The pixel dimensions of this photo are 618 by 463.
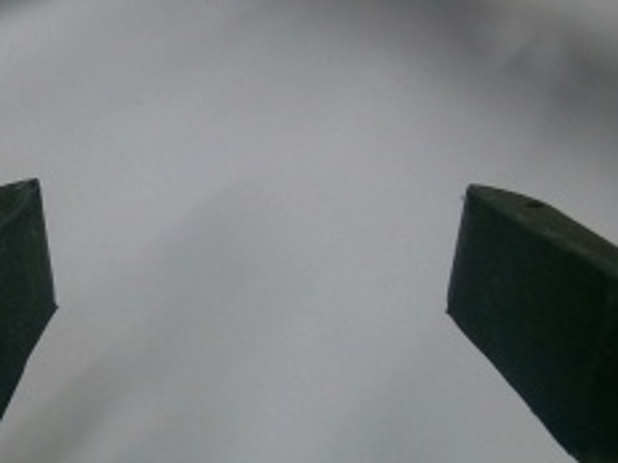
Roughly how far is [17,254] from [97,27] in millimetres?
139

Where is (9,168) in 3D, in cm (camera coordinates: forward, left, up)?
(15.7, 8.7, 1.8)

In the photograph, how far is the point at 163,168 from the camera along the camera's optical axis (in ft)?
0.58

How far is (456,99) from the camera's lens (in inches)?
9.70

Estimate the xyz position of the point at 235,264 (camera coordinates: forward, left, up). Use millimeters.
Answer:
(171, 22, -10)

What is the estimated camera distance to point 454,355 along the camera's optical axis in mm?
184

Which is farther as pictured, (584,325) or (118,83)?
(118,83)

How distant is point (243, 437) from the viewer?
5.78 inches

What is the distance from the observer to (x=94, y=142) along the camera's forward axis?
0.17 metres

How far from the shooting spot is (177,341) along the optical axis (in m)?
0.15

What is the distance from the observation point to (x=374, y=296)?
0.18m

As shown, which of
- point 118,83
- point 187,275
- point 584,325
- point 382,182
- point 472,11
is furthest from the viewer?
point 472,11

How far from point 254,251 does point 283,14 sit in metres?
0.11

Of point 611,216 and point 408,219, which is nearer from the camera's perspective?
point 408,219

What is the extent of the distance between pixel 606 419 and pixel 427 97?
0.569ft

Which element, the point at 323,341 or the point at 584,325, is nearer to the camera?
the point at 584,325

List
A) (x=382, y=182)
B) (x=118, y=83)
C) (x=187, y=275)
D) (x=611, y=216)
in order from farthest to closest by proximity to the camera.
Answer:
(x=611, y=216) > (x=382, y=182) > (x=118, y=83) > (x=187, y=275)

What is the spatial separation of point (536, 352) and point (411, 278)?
0.317ft

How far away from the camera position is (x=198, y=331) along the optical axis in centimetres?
15.6

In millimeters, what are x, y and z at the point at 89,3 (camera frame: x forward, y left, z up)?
(200, 80, 83)

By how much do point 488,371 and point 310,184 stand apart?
0.08 m

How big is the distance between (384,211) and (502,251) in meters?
0.10

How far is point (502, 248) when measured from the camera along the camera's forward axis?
103mm
